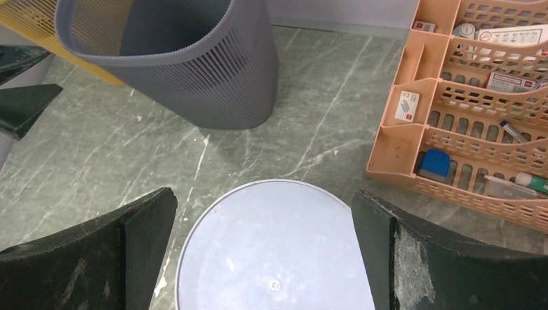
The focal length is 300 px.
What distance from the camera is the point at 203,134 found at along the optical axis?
0.632 meters

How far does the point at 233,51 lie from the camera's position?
1.242ft

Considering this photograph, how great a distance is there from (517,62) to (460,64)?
8.0cm

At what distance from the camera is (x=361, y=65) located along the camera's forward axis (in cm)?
59.9

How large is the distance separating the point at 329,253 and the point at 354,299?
1.62 inches

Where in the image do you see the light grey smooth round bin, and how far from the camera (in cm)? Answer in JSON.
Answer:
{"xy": [273, 256], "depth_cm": 27.5}

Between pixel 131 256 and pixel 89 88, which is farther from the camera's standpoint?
pixel 89 88

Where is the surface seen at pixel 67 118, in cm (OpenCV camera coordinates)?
(-49.8, -8.9, 72.1)

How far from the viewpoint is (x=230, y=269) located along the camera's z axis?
0.280m

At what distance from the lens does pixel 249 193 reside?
0.295m

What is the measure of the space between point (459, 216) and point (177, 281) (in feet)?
1.469

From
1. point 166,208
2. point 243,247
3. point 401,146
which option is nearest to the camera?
point 166,208

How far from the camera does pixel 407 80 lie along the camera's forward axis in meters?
0.548

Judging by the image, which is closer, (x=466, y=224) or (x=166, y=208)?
(x=166, y=208)

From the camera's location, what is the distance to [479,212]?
1.599 ft

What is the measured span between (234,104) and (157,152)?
0.260m

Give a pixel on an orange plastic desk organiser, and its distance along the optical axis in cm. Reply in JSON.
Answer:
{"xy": [488, 76], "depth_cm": 53.0}

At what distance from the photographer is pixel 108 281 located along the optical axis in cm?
9.0

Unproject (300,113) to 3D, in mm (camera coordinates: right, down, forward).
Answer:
(52, -83, 598)
